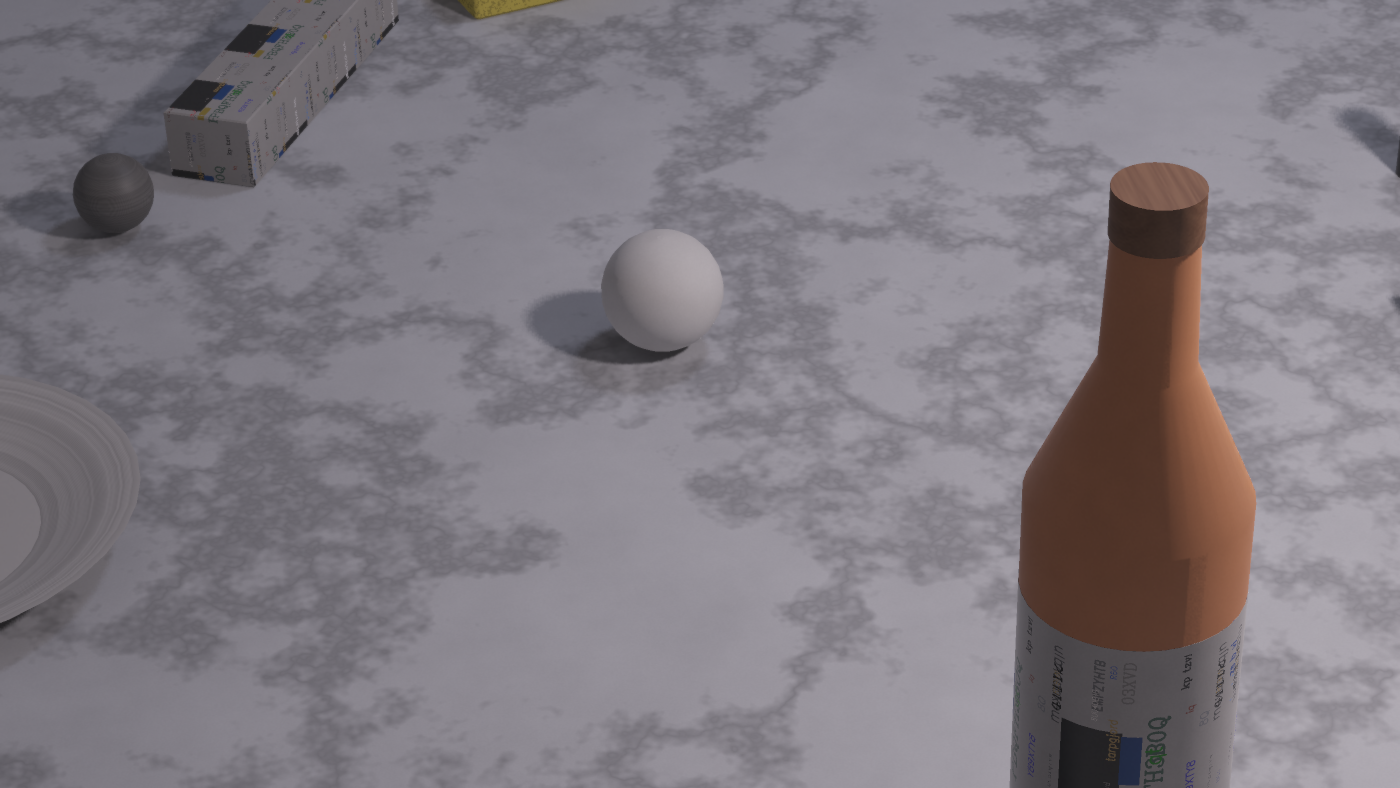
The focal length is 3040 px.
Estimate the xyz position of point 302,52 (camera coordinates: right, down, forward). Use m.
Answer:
(-0.209, -0.180, 1.597)

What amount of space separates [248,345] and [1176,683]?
58.4 cm

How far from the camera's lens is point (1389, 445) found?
4.389 feet

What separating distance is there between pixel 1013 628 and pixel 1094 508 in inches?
10.95

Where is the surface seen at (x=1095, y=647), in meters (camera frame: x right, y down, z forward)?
(0.128, 0.082, 0.985)

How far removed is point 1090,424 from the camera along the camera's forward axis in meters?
0.963

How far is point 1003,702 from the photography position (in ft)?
3.925

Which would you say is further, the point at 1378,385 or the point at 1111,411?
the point at 1378,385

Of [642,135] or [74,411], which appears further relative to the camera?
[642,135]

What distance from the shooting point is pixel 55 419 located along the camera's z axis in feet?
4.433

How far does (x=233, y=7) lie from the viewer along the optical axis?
173.0 cm

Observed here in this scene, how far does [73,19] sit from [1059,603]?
0.918 m

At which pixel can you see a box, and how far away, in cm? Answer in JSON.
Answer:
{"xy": [270, 86], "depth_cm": 156.6}

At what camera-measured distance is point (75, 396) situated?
135.7cm

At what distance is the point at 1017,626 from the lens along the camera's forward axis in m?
1.022

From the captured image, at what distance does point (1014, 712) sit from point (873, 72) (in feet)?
2.187

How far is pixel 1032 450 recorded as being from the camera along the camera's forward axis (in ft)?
4.400

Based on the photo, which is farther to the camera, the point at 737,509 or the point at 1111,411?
the point at 737,509
